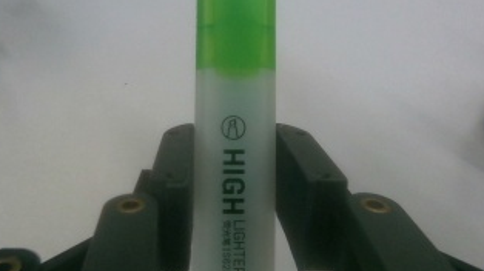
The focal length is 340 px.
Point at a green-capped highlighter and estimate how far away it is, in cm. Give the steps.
Pixel: (235, 39)
Edges: (196, 128), (274, 129)
Apparent size = sqrt((274 - 196)**2 + (129 - 128)**2) = 78 px
Actual size ~ 2.0 cm
Depth = focal length * actual size / apparent size = 340 * 2.0 / 78 = 8.7 cm
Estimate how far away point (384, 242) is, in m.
0.057
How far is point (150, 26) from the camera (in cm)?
27.9
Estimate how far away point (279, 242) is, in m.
0.169
